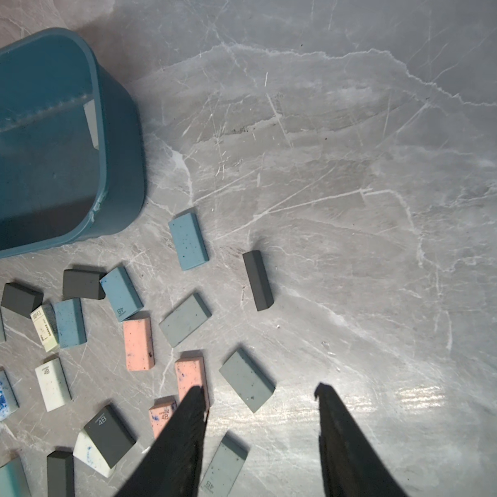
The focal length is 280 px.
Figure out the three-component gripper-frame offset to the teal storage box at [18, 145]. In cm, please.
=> 27.5 centimeters left, 3.9 centimeters up, 25.9 centimeters forward
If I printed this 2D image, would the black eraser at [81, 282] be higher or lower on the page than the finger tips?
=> higher
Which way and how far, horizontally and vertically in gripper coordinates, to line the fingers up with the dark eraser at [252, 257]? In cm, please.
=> 0.9 centimeters left, 2.2 centimeters down
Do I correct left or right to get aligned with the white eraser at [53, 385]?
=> left
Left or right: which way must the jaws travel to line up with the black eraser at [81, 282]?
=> left
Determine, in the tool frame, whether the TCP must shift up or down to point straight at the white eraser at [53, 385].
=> down
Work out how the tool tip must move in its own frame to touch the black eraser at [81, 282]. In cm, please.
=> 18.3 centimeters left, 7.0 centimeters down, 17.0 centimeters forward
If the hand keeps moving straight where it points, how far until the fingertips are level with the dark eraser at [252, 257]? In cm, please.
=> 13.2 centimeters
